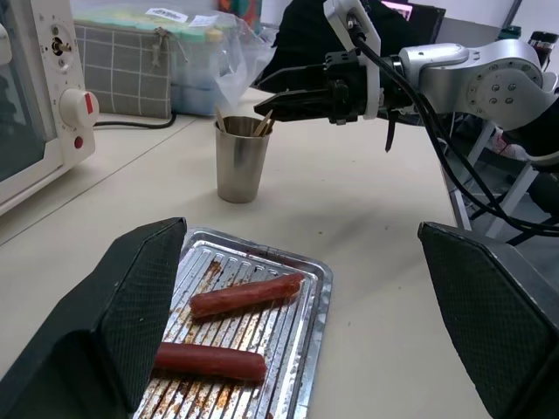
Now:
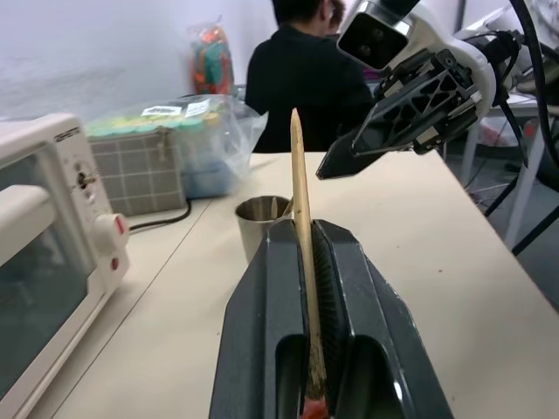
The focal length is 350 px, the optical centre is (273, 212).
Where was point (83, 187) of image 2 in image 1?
[58, 53]
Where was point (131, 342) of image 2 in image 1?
[77, 216]
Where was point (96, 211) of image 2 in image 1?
[68, 83]
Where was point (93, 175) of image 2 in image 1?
[70, 44]
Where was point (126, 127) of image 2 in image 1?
[127, 21]
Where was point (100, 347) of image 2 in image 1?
[47, 213]
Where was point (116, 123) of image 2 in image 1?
[119, 15]
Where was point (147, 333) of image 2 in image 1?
[94, 212]
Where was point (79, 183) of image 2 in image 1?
[54, 48]
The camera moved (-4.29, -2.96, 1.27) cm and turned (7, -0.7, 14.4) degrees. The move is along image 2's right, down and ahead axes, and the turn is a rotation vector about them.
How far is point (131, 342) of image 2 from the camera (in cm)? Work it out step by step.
Match in image 1: (77, 216)
Lens distortion: small
Corrected for the turn = (77, 216) rotated by (-7, 0.7, -14.4) degrees = (92, 307)
Parallax in x = 92 - 131 = -39 px
Pixels from centre = 92 - 273 = -181 px
Depth = (focal length × move right - pixels from centre × move ahead) / parallax = (350 × (-4.29) - (-181) × 1.27) / (-39) = (-1501.5 - (-229.87)) / (-39) = -1271.63 / (-39) = 32.6 cm
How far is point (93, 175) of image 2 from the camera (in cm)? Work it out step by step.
Match in image 1: (70, 44)
Lens distortion: small
Corrected for the turn = (70, 44) rotated by (-7, 0.7, -14.4) degrees = (55, 146)
Parallax in x = 55 - 93 = -38 px
Pixels from centre = 55 - 273 = -218 px
Depth = (focal length × move right - pixels from centre × move ahead) / parallax = (350 × (-4.29) - (-218) × 1.27) / (-38) = (-1501.5 - (-276.86)) / (-38) = -1224.64 / (-38) = 32.2 cm
